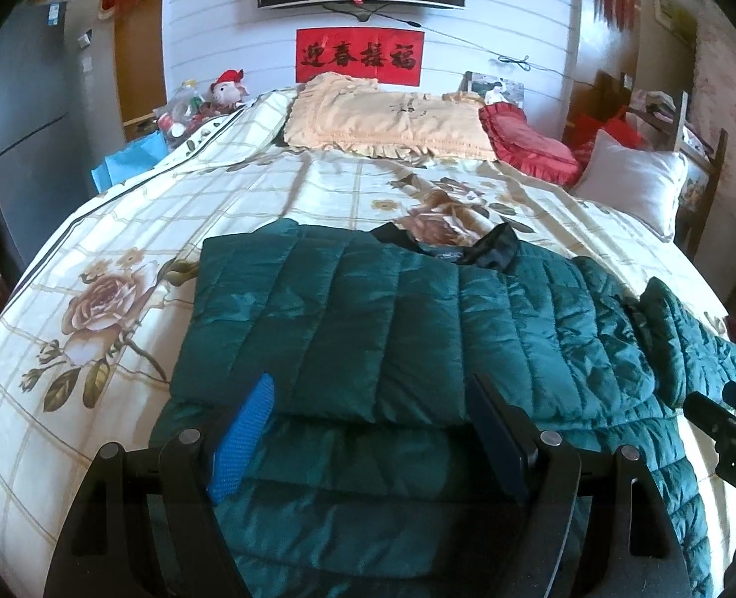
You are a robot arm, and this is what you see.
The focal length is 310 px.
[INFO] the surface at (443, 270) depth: 10.0 inches
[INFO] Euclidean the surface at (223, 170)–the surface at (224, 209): 9.8 inches
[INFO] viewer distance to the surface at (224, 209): 17.2 inches
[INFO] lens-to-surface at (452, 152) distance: 32.2 inches
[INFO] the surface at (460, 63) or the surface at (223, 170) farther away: the surface at (460, 63)
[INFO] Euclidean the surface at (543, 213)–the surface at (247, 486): 22.3 inches
